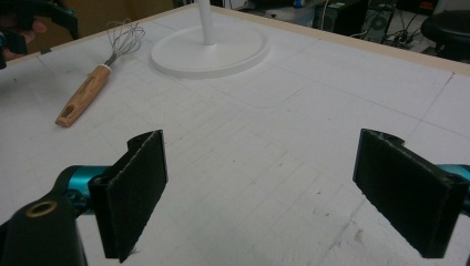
**Question:** If the picture loses rows of pixels from its top, does the handle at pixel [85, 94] outlast the whisk?
**Answer:** yes

**Question:** If the camera may only move in a straight line, which of the handle or the whisk is the shorter trip to bump?
**Answer:** the handle

**Question:** If a depth image from this camera shows near things brighter, would the whisk appear brighter than the handle?
**Answer:** no

**Question:** Would turning the camera right swing it toward or away from the whisk?
**Answer:** away from

**Question:** Which has less clearance from the photo's bottom edge, the handle or the whisk?
**Answer:** the handle

